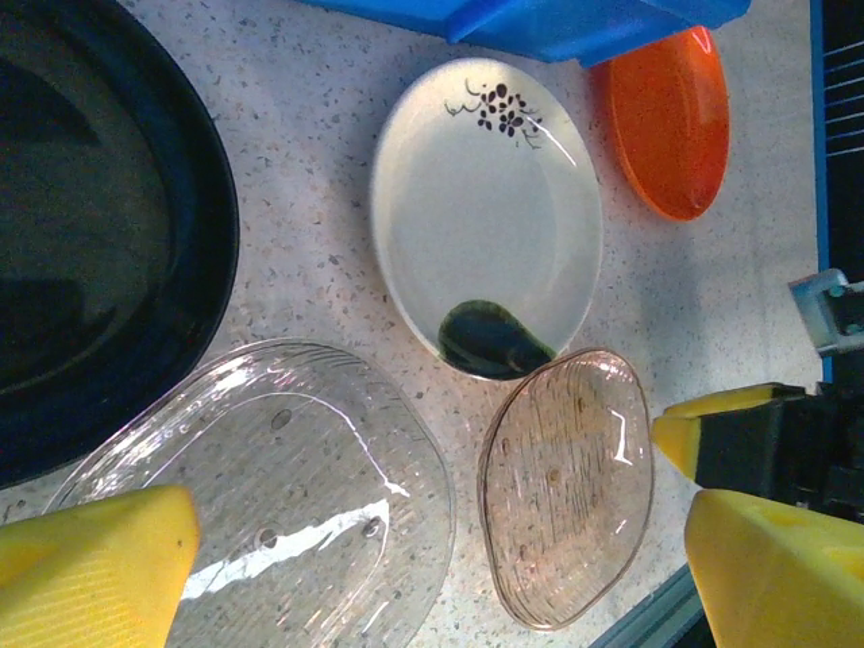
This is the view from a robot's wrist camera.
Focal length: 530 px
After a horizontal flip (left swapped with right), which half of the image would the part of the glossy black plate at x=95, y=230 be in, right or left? right
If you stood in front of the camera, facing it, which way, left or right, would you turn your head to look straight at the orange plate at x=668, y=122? left
